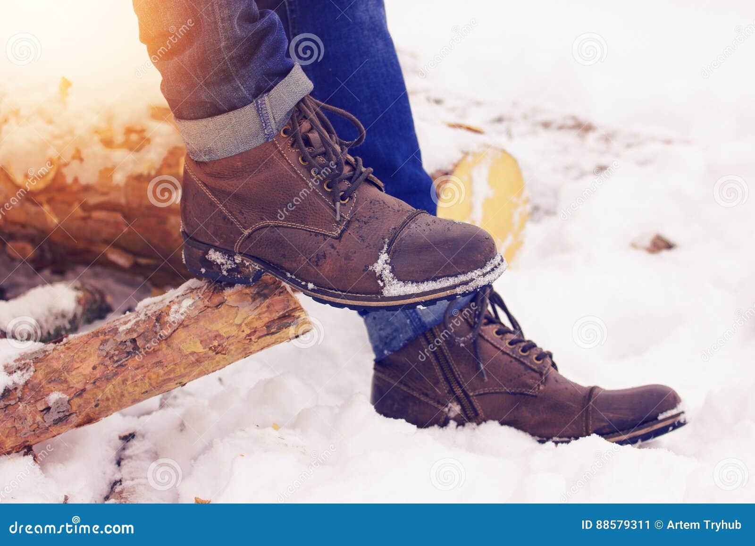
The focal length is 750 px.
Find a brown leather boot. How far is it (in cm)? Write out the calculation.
Pixel: (324, 223)
Edges: (183, 185), (500, 273)
Size in pixels = sqrt((500 - 183)^2 + (273 - 185)^2) = 329 px
Real size: about 29.2 cm
Distance from the camera = focal length * real size / size in pixels = 750 * 29.2 / 329 = 66.6 cm
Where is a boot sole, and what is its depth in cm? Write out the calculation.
Pixel: (256, 268)
Edges: (183, 259), (475, 290)
Size in pixels = sqrt((475 - 183)^2 + (290 - 259)^2) = 294 px
Real size: about 27.0 cm
Distance from the camera = focal length * real size / size in pixels = 750 * 27.0 / 294 = 68.9 cm
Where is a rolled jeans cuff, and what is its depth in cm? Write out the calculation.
Pixel: (245, 121)
Edges: (187, 152), (312, 85)
Size in pixels = sqrt((312 - 187)^2 + (152 - 85)^2) = 142 px
Real size: about 12.2 cm
Distance from the camera = focal length * real size / size in pixels = 750 * 12.2 / 142 = 64.4 cm
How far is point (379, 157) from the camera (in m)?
0.769
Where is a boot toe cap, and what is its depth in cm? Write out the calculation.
Pixel: (440, 250)
Edges: (389, 254), (494, 245)
Size in pixels = sqrt((494 - 389)^2 + (254 - 245)^2) = 105 px
Real size: about 9.1 cm
Distance from the camera = focal length * real size / size in pixels = 750 * 9.1 / 105 = 65.0 cm
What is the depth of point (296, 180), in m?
0.667
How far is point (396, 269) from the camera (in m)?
0.651
